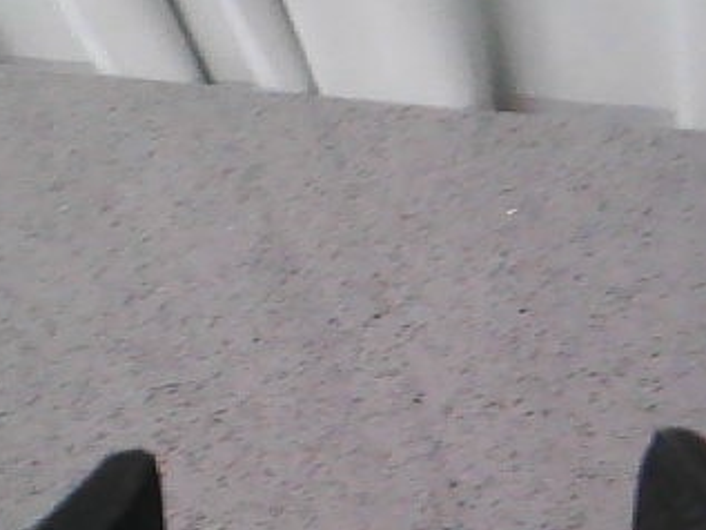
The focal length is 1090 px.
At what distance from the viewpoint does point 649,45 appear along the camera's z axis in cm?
48.1

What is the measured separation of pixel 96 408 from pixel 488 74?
0.24m

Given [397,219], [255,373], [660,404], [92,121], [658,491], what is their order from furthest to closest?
[92,121]
[397,219]
[255,373]
[660,404]
[658,491]

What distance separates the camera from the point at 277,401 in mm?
446

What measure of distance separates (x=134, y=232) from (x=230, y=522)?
0.18 meters

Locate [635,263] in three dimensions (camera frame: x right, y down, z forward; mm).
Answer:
(116, 0, 442)

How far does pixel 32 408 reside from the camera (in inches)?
18.86

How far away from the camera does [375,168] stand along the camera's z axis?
523 mm

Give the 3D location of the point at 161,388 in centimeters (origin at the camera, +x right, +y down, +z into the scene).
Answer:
(-8.1, 5.2, 46.7)

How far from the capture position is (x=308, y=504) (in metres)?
0.41

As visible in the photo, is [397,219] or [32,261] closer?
[397,219]

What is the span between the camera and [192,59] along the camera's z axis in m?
0.61

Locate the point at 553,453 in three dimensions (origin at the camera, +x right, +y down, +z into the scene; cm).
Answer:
(7.3, 6.8, 39.5)

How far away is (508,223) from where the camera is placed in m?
0.48

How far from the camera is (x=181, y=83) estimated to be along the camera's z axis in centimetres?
61.6

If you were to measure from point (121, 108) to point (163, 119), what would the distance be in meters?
0.03

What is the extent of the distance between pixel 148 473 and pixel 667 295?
1.155 ft

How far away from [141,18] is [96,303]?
0.562ft

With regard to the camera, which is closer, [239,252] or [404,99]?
[239,252]

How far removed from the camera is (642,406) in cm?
39.8

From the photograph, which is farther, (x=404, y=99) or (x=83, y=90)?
(x=83, y=90)

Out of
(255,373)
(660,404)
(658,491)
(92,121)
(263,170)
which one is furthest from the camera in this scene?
(92,121)

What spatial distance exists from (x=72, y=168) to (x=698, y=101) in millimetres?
323
